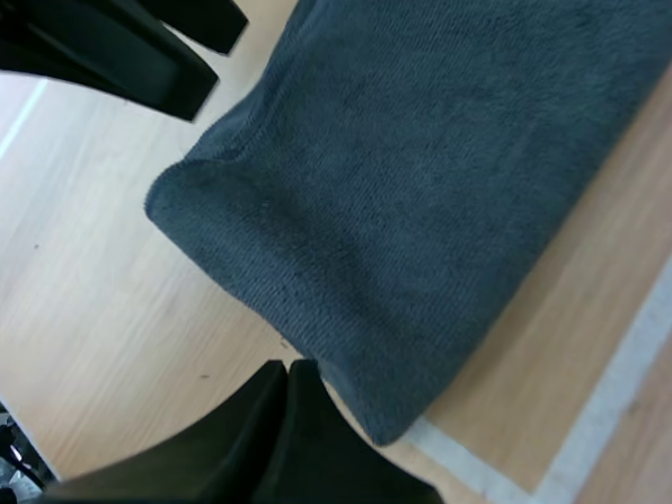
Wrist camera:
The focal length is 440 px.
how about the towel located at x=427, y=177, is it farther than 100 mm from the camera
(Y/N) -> Y
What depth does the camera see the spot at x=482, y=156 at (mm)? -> 211
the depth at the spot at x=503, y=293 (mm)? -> 192
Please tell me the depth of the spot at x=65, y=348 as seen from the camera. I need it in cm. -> 29.6
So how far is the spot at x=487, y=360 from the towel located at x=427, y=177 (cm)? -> 9.3
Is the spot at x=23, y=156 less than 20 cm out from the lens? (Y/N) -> N
